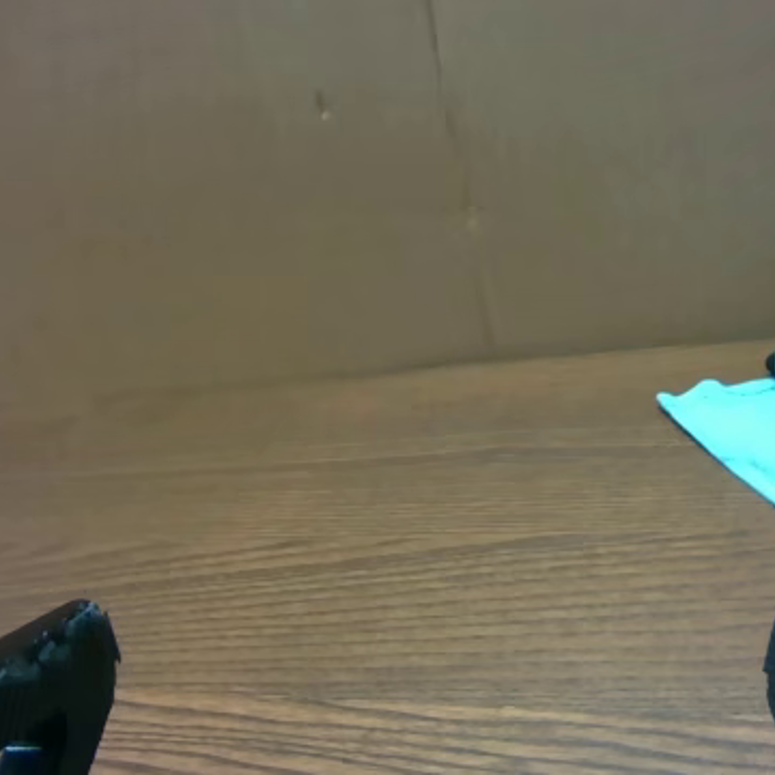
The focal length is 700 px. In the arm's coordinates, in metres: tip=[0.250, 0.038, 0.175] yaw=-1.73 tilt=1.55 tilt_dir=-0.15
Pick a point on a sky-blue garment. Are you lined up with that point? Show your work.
Sky-blue garment: pixel (750, 420)
Spot straight below the gripper: below the picture
Error right in the picture ≈ 0.175 m
Error up in the picture ≈ 0.340 m
Picture right, in the arm's axes = (cos(yaw), sin(yaw)) = (cos(-1.73), sin(-1.73)) = (-0.159, -0.987)
Picture up, in the arm's axes = (-sin(yaw), cos(yaw)) = (0.987, -0.159)
Move = error right × picture right + error up × picture up = 0.175 × (-0.159, -0.987) + 0.340 × (0.987, -0.159) = (0.308, -0.227) m
Goal = tip + move = (0.250, 0.038) + (0.308, -0.227) = (0.558, -0.189) m
Length of the move = √(0.308² + (-0.227)²) = 0.383 m
Lined up (within 0.02 m)? 0.383 ≥ 0.02, so no
